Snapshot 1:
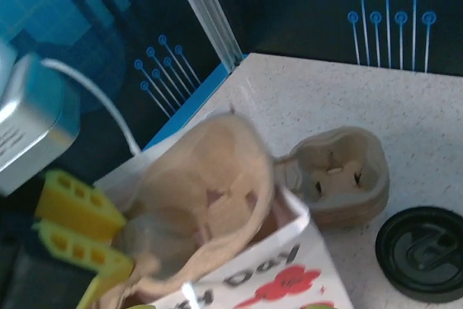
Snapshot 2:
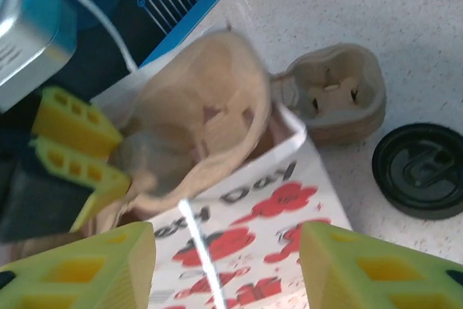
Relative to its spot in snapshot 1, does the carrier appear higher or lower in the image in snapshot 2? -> Higher.
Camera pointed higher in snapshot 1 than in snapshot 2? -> Yes.
